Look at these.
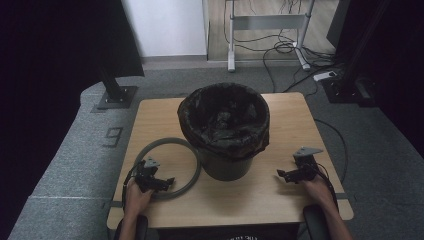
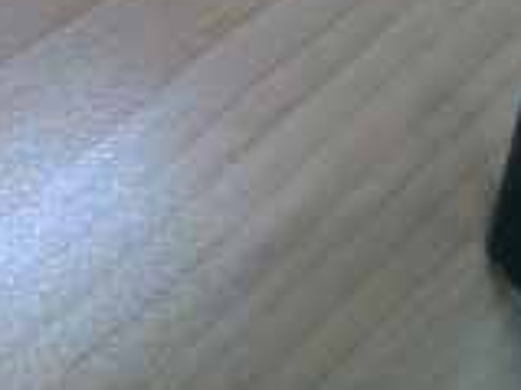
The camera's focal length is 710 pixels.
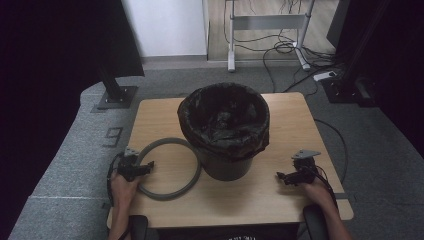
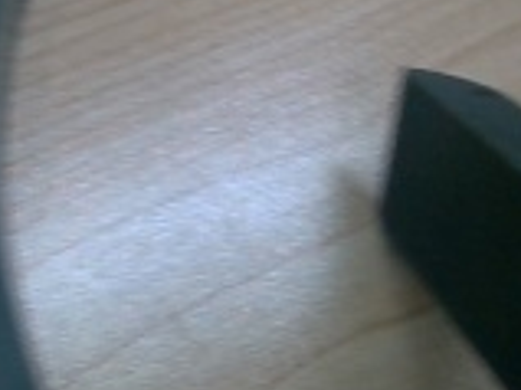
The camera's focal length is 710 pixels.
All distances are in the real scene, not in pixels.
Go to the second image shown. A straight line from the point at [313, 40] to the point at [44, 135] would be 44 mm long.
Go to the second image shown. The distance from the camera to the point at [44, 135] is 98 mm.
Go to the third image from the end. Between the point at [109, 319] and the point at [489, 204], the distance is 57 mm.
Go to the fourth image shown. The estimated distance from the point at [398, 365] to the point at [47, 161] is 57 mm.
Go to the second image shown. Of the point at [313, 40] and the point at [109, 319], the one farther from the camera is the point at [313, 40].
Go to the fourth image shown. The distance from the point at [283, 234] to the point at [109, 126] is 31 mm.
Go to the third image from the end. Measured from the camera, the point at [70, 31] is 104 mm away.
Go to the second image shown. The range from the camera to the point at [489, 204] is 111 mm.
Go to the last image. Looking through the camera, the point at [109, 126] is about 108 mm away.
